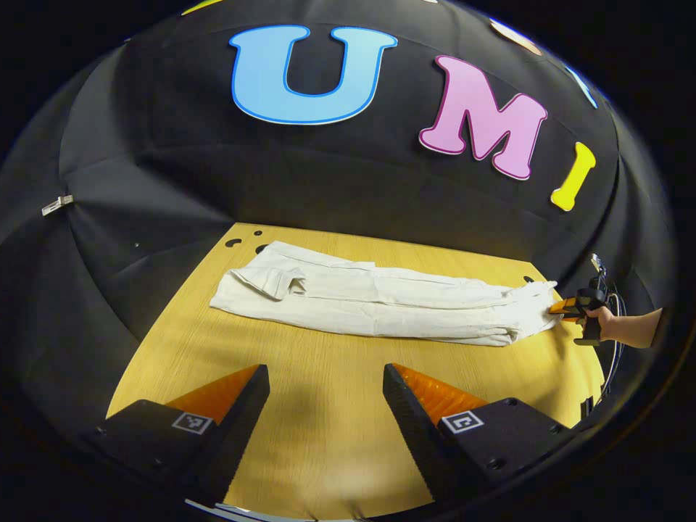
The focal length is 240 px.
Input: What distance separates the trousers at column 370, row 301 from the wooden table at column 312, row 434?
Output: About 29.5 centimeters
Input: Say whether the wooden table at column 312, row 434 sits closer to the lens than the trousers at column 370, row 301 does. Return a boolean.
Output: True
Input: Estimate depth: the spot at pixel column 380, row 351.
Output: About 34.4 centimeters
Input: distance from camera to the cuffs at column 269, row 279?
Output: About 41.8 centimeters
Input: how far away is the spot at pixel column 212, row 185 from the cuffs at column 269, row 279
Output: About 33.3 centimeters
Input: What's farther from the viewpoint: the spot at pixel column 400, row 344 or the spot at pixel column 438, row 315?
Output: The spot at pixel column 438, row 315
Input: how far apart the spot at pixel column 380, row 351 and the spot at pixel column 438, row 315
Output: About 16.4 centimeters
Input: Please compute the straight-line distance between the spot at pixel column 272, row 323 and the spot at pixel column 258, row 312.
Output: About 3.4 centimeters
